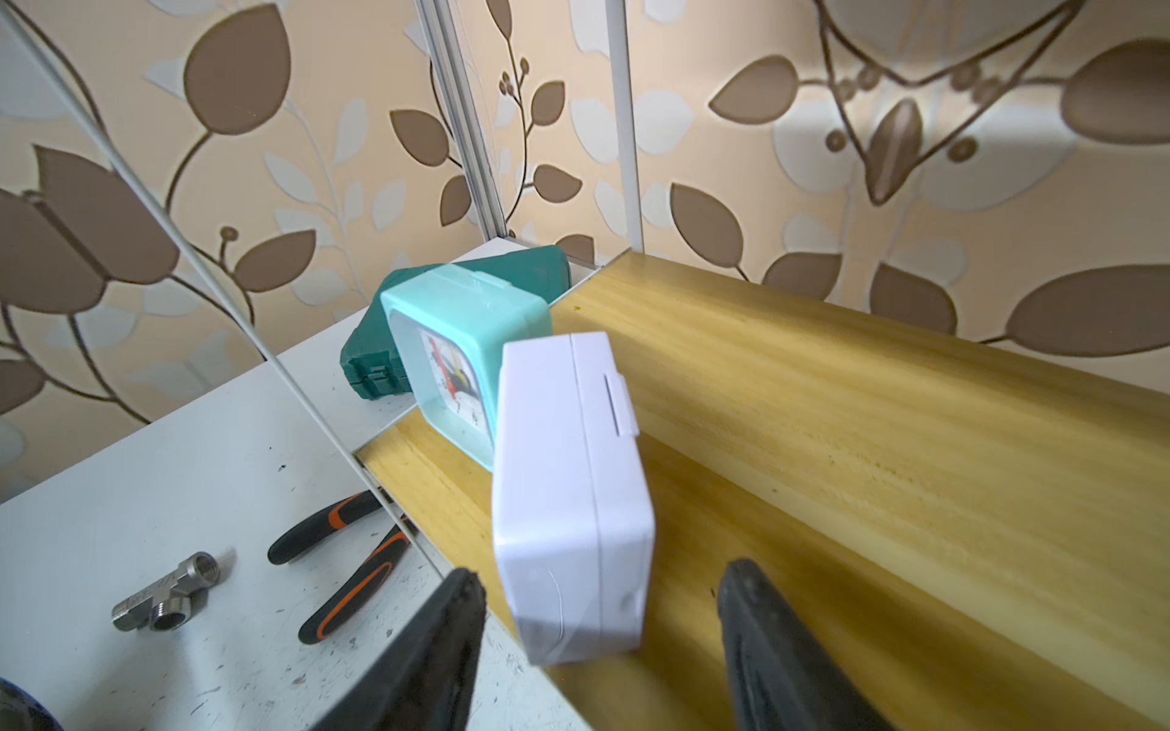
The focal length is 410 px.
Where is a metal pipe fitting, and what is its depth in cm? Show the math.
Pixel: (169, 592)
Edges: (157, 580), (184, 622)
Apparent size = √((184 − 157)² + (622 − 580)²) = 50 px
Physical size ≈ 3.7 cm
Depth = focal length × physical size ÷ apparent size = 410 × 3.7 ÷ 50 = 30.3 cm
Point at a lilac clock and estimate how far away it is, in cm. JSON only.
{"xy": [574, 494], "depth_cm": 8.4}
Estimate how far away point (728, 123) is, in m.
0.410
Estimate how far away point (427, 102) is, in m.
0.637
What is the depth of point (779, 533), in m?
0.132
